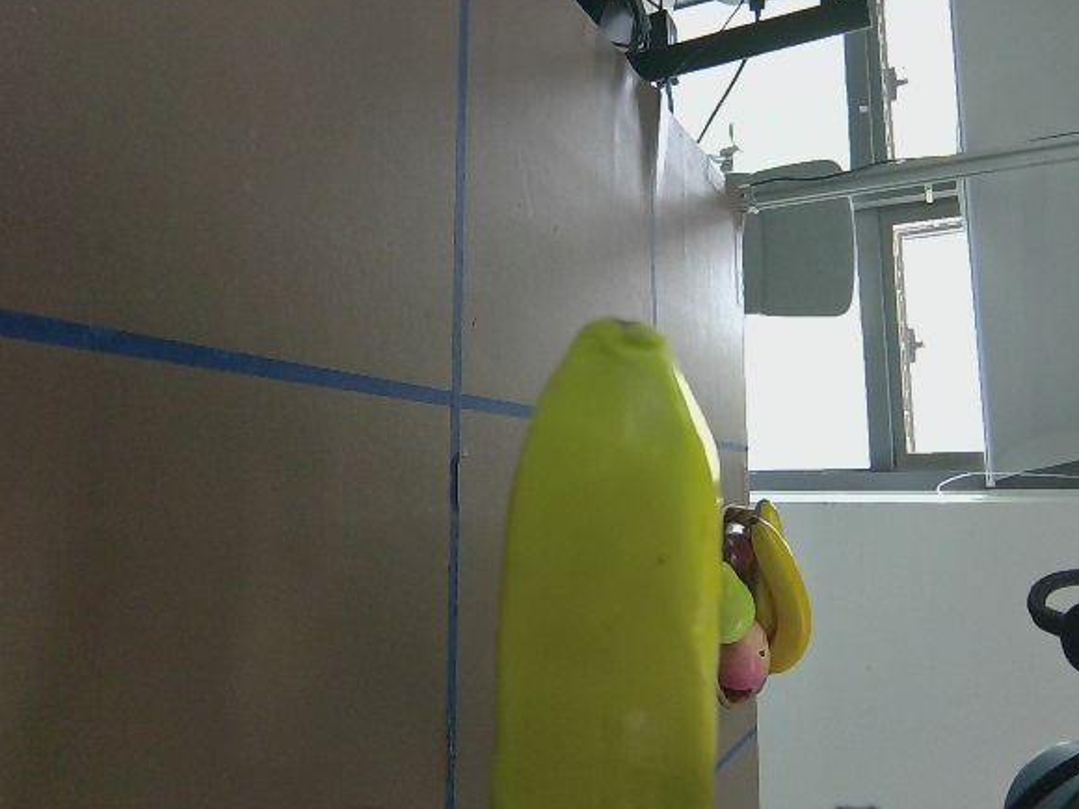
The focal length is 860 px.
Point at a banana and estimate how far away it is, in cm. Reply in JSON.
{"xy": [611, 577], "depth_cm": 12.7}
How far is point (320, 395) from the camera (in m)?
0.47
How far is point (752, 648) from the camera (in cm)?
96.8
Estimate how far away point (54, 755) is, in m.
0.33
